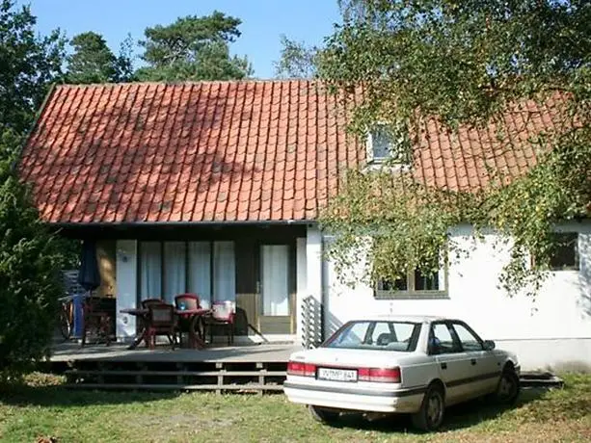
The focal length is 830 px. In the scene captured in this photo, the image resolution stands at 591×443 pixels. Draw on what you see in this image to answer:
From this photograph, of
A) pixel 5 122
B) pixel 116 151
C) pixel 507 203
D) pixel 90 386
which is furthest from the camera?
pixel 5 122

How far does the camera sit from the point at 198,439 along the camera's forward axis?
1041cm

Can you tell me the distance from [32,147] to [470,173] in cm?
1015

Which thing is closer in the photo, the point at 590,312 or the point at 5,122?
the point at 590,312

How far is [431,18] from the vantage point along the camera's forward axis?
1046 cm

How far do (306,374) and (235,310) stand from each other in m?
7.16

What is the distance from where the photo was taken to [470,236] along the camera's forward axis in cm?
1574

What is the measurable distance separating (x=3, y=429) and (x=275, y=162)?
8972 mm

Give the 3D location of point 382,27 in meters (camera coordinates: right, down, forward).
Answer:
(1.11, -2.49, 10.62)

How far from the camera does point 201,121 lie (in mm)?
19922

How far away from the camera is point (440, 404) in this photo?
441 inches

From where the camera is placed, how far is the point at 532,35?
10188mm

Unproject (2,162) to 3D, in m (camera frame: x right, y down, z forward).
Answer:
(-4.76, -0.96, 13.44)

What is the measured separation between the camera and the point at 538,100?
1056 cm

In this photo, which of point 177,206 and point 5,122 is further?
point 5,122

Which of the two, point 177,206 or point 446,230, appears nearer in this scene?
point 446,230

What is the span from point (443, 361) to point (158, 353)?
6.46m

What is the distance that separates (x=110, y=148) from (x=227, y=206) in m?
3.93

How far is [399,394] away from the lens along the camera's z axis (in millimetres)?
10305

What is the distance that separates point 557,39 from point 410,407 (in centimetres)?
496

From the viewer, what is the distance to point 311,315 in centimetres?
1623

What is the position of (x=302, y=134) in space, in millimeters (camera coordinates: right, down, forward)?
(156, -2017, 19125)

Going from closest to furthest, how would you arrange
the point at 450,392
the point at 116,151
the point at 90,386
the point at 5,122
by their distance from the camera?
the point at 450,392
the point at 90,386
the point at 116,151
the point at 5,122
